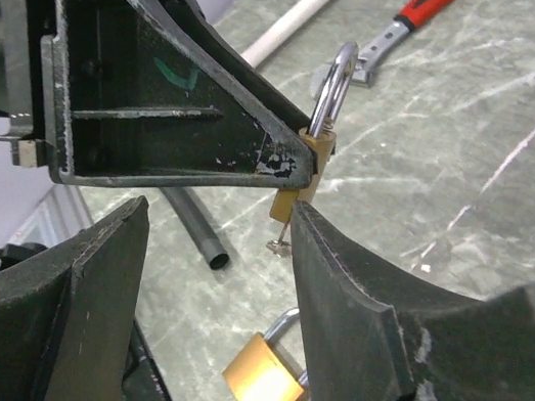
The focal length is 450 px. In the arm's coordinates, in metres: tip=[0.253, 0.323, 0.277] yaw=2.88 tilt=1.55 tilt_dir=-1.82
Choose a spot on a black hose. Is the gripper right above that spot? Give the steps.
Black hose: at (179, 196)
Where the gripper would land: (434, 366)
Error right in the picture ≈ -0.235 m
Error up in the picture ≈ 0.213 m
Picture right, in the arm's axes = (cos(yaw), sin(yaw)) = (cos(2.88), sin(2.88)) = (-0.966, 0.259)
Picture up, in the arm's axes = (-sin(yaw), cos(yaw)) = (-0.259, -0.966)
Move = error right × picture right + error up × picture up = -0.235 × (-0.966, 0.259) + 0.213 × (-0.259, -0.966) = (0.172, -0.267) m
Target = tip + move = (0.253, 0.323) + (0.172, -0.267) = (0.425, 0.056) m
Length of the move = √(0.172² + (-0.267)²) = 0.318 m
Lined up (within 0.02 m)? 0.318 ≥ 0.02, so no
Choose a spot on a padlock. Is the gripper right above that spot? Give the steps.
Padlock: at (260, 381)
Where the gripper would land: (434, 366)
Error right in the picture ≈ -0.138 m
Error up in the picture ≈ 0.004 m
Picture right, in the arm's axes = (cos(yaw), sin(yaw)) = (cos(2.88), sin(2.88)) = (-0.966, 0.259)
Picture up, in the arm's axes = (-sin(yaw), cos(yaw)) = (-0.259, -0.966)
Move = error right × picture right + error up × picture up = -0.138 × (-0.966, 0.259) + 0.004 × (-0.259, -0.966) = (0.132, -0.040) m
Target = tip + move = (0.253, 0.323) + (0.132, -0.040) = (0.385, 0.283) m
Length of the move = √(0.132² + (-0.040)²) = 0.138 m
Lined up (within 0.02 m)? 0.138 ≥ 0.02, so no
